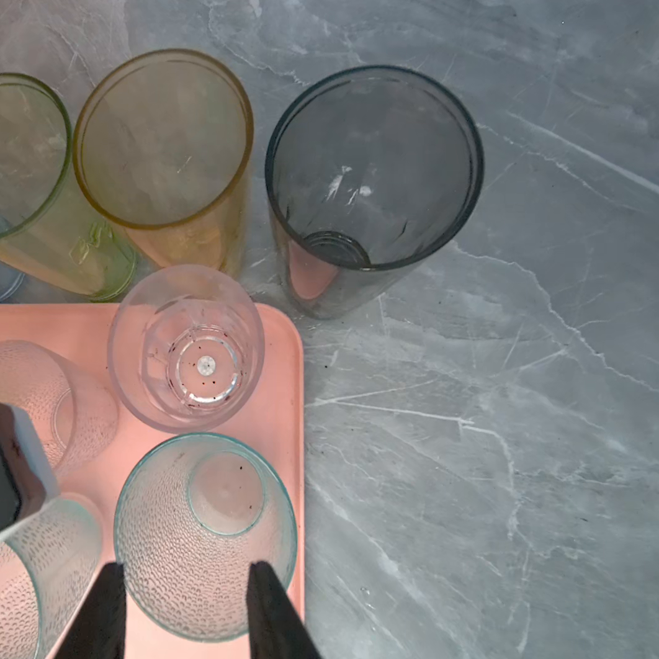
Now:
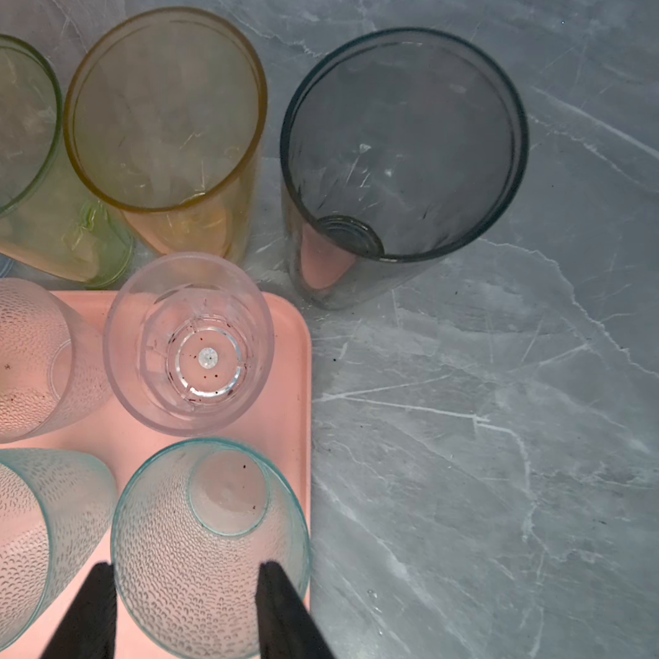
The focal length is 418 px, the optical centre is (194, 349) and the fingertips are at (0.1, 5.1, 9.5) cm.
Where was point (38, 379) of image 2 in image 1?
[49, 387]
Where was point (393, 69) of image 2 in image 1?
[367, 101]
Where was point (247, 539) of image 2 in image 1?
[244, 537]
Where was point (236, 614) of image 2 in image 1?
[231, 600]
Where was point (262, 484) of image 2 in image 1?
[258, 485]
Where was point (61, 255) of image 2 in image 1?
[68, 270]
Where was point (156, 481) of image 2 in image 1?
[156, 478]
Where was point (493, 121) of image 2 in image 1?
[455, 146]
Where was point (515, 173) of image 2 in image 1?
[473, 191]
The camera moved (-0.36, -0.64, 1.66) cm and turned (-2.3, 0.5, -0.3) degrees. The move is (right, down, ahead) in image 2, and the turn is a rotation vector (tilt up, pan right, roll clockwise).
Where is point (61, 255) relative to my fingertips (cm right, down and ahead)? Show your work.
Match in image 1: (68, 270)
Lens distortion: small
Without the rotation = (68, 270) rotated by (2.3, -0.5, 0.3) degrees = (63, 252)
Disparity in y = 252 − 255 = -3 px, too small to triangulate
Depth ≈ 23.4 cm
Right of the camera ≈ -7.5 cm
Down from the camera ≈ -4.9 cm
From the fingertips = (right, down, depth) − fingertips = (-7.5, -4.9, 23.4) − (0.1, 5.1, 9.5) = (-7.6, -10.0, 13.9) cm
Between the fingers? no
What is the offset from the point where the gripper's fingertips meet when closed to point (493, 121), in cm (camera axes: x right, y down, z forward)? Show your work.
Match in image 1: (455, 146)
Lens distortion: small
Without the rotation = (455, 146) rotated by (2.3, -0.5, 0.3) degrees = (456, 127)
Disparity in x = 456 − 493 = -37 px
Pixels from centre = 456 − 194 = 262 px
Depth = (focal length × move right − pixels from centre × move ahead) ÷ disparity = (418 × (-0.36) − 262 × 1.66) ÷ (-37) = (-150.48 − 434.92) ÷ (-37) = -585.4 ÷ (-37) = 15.8 cm
Right of the camera ≈ 11.4 cm
Down from the camera ≈ -8.0 cm
From the fingertips = (right, down, depth) − fingertips = (11.4, -8.0, 15.8) − (0.1, 5.1, 9.5) = (11.3, -13.1, 6.3) cm
Between the fingers? no
